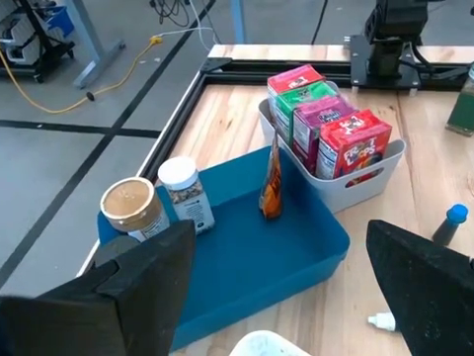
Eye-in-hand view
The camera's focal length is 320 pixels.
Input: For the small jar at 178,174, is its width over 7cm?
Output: Nope.
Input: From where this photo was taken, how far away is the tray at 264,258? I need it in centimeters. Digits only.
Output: 40.6
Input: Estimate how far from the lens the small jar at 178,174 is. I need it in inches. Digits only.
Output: 14.4
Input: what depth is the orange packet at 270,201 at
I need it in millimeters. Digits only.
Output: 418
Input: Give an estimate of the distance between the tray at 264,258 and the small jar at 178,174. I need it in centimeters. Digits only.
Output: 15.0
